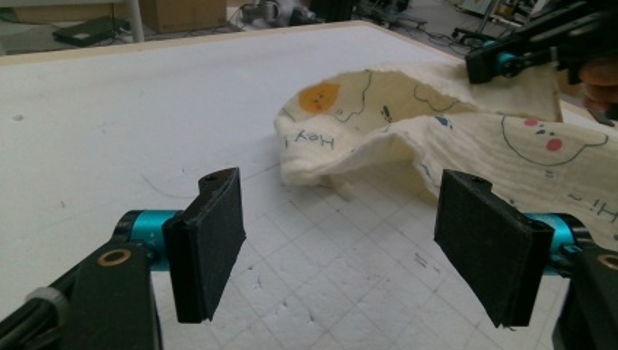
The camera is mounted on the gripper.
| deeper of point (193, 306) and point (467, 124) | Point (467, 124). |
| point (56, 215) vs point (554, 129) farther | Point (554, 129). |
| point (166, 188) camera distance | 19.2cm. |
| farther from camera (point (359, 301) vs point (72, 161)) | Point (72, 161). |
